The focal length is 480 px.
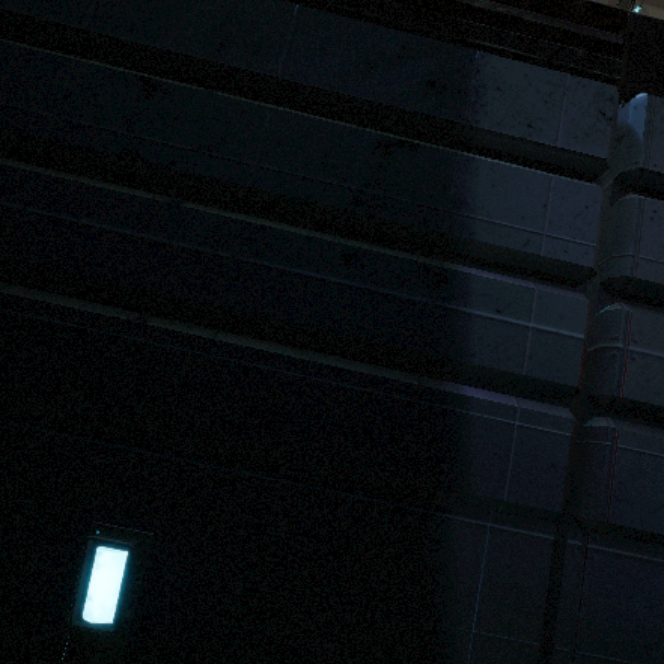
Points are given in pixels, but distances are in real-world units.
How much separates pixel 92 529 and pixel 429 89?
4.17 meters

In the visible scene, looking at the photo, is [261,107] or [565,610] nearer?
[565,610]

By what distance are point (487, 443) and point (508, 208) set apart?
1.83m

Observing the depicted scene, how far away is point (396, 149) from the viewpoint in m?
3.91

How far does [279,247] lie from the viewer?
144 inches

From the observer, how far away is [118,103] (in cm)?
389

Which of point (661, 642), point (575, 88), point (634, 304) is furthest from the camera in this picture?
point (575, 88)

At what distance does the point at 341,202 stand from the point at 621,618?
3.71m

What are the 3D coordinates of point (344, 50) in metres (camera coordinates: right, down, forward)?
(0.11, -2.20, 4.13)

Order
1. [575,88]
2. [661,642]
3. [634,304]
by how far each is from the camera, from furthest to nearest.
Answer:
[575,88] → [634,304] → [661,642]

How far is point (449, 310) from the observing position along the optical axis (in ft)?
11.8

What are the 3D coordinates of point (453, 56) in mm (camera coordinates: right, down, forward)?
(997, -2198, 4168)

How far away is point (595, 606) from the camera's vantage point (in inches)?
128

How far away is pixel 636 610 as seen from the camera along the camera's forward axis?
326 centimetres

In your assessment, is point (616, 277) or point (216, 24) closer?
point (616, 277)

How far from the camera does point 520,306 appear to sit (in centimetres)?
362

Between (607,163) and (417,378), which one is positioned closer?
(417,378)

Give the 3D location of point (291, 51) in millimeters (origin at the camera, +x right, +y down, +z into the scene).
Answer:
(-310, -2168, 4093)

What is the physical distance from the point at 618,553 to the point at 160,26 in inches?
210

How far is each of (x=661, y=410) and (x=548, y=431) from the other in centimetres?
91

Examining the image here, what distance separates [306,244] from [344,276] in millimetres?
366

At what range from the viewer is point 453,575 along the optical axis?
327 cm

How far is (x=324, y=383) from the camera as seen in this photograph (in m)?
3.39
